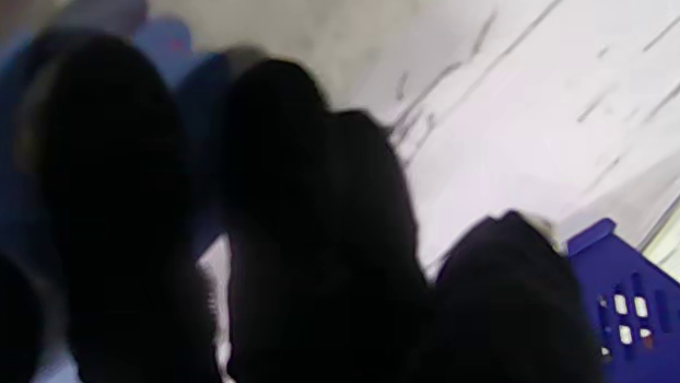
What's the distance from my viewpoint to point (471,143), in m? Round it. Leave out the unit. 0.18
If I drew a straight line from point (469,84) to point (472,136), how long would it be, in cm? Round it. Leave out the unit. 2
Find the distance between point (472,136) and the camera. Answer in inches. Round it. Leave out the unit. 7
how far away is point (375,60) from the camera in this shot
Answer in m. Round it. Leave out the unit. 0.13
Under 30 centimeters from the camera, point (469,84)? Yes.
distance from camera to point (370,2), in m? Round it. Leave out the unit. 0.12
